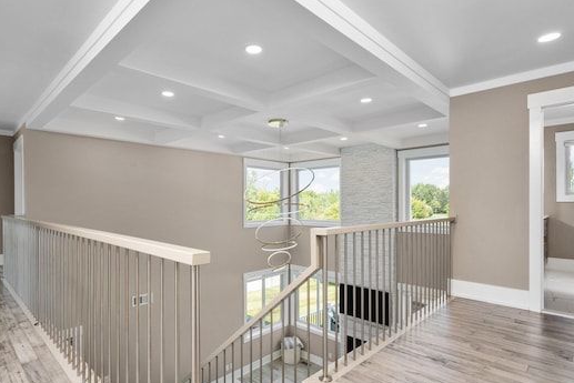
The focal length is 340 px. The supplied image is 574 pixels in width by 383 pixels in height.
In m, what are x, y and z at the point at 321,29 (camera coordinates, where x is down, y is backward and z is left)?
(-1.02, -2.19, -0.21)

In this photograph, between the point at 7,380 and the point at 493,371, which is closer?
the point at 7,380

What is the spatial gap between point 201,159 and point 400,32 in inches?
195

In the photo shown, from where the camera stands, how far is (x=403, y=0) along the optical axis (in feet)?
7.39

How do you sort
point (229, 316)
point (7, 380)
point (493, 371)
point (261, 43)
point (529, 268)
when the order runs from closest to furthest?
point (7, 380)
point (493, 371)
point (261, 43)
point (529, 268)
point (229, 316)

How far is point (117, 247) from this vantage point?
1.49 m

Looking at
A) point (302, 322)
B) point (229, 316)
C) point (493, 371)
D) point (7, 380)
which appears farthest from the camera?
point (302, 322)

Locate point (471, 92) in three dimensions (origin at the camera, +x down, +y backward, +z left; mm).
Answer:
(-1084, -3933, -2023)

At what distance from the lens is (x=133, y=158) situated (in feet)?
18.9

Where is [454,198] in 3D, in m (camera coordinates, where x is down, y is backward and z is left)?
(0.09, -4.02, -1.92)

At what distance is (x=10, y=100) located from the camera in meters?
3.89

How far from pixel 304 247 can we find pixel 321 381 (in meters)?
6.31

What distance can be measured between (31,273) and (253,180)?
17.8 ft

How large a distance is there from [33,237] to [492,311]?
4426 millimetres

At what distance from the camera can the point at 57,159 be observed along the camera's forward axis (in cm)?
480

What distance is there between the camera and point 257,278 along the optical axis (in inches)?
304

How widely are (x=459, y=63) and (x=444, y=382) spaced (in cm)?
273

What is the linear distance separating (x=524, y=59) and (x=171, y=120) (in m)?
4.15

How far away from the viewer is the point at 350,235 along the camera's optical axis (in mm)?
8037

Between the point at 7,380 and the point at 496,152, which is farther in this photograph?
the point at 496,152

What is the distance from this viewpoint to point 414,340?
107 inches

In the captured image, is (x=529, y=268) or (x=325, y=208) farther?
(x=325, y=208)

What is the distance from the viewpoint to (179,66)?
3.12 metres
